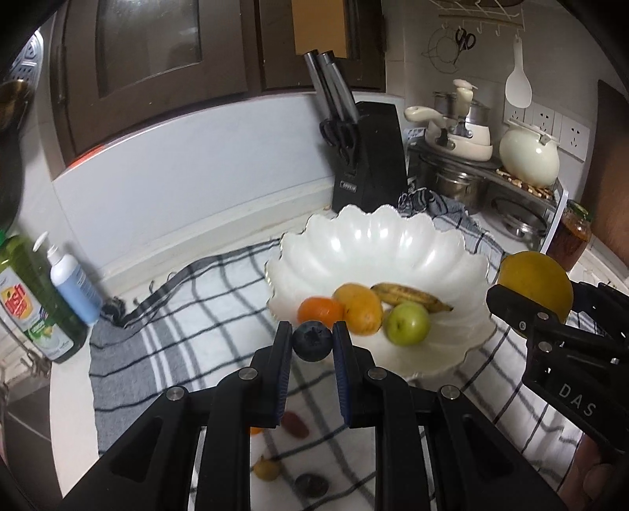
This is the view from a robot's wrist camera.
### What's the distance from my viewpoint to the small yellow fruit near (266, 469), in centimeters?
15.3 cm

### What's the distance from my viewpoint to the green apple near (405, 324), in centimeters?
23.0 cm

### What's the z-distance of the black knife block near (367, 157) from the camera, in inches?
14.8 in

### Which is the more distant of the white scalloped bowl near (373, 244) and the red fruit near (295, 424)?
the white scalloped bowl

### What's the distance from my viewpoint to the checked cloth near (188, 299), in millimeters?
334 mm

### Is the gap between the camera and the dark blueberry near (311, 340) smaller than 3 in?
no

